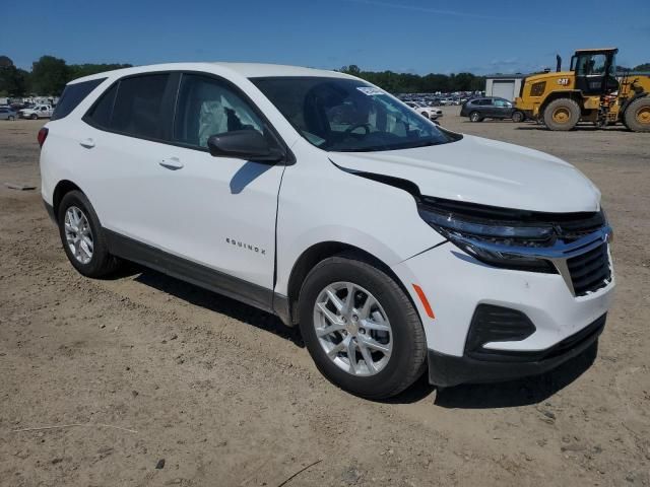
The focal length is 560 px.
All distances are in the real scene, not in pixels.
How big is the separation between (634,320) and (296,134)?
2873mm

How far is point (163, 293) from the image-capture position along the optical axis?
4.79 m

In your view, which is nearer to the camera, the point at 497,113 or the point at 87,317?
the point at 87,317

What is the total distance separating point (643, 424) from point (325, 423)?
1669 mm

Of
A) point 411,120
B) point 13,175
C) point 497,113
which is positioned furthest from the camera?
point 497,113

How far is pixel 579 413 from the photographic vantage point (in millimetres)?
3037

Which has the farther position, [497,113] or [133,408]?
[497,113]

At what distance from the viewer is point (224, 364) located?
358 cm

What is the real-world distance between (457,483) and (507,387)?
952mm

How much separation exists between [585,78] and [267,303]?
23170mm

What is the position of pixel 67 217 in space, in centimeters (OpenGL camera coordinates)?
(-232, 23, -503)

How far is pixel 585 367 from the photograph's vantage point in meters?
3.51

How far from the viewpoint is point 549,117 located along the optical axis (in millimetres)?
23531

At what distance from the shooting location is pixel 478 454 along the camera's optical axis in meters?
2.73

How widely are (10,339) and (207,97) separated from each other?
7.16 feet

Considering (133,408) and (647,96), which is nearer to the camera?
(133,408)

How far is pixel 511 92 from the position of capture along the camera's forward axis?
5800 cm

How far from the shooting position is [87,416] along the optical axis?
3002 mm

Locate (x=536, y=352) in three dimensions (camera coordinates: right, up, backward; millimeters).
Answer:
(1018, -525, -2684)

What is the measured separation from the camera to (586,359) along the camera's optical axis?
11.8 ft

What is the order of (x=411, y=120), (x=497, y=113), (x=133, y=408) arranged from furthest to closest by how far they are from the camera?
(x=497, y=113), (x=411, y=120), (x=133, y=408)

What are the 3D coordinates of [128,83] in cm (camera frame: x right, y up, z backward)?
(-160, 130, -454)

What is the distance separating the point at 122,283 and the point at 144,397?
2056mm
